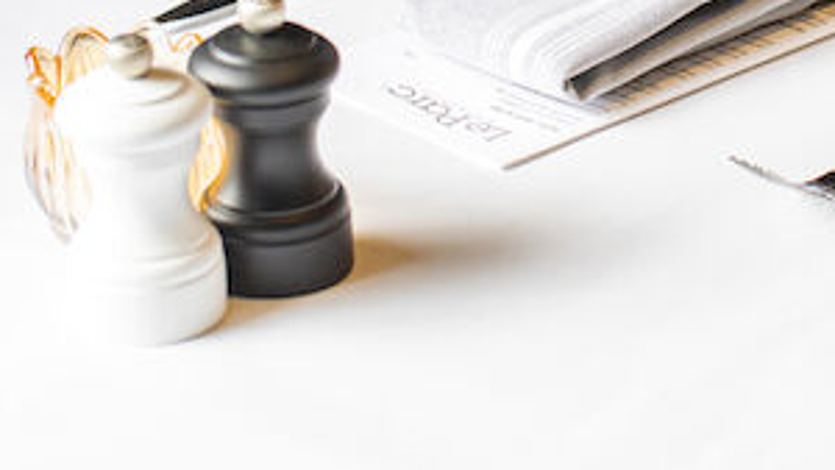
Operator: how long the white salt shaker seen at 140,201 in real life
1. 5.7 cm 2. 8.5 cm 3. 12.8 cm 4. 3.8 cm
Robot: 2. 8.5 cm
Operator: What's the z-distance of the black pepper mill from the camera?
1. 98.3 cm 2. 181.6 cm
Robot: 1. 98.3 cm
